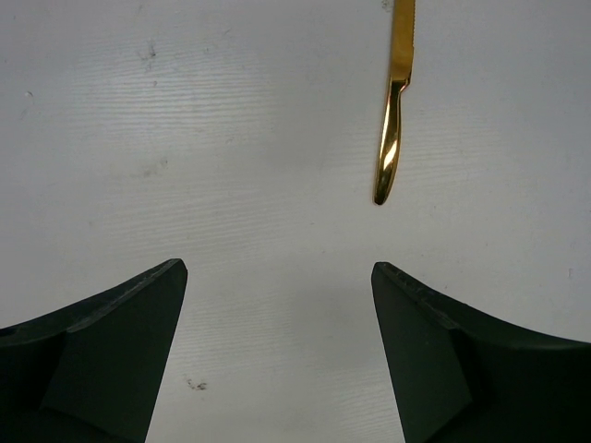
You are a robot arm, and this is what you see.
(1) Quick one: pixel (271, 381) nearer the lens than pixel (70, 361)? True or false?
Solution: false
(2) What's the distance between pixel (369, 271) and pixel (70, 361) in centimeters?
Solution: 26.7cm
(3) Is pixel (390, 310) less than 28cm away from where the picture was taken? True or false?
Solution: true
(4) Pixel (318, 81) is how far from the camera in centimeters?
Solution: 29.0cm
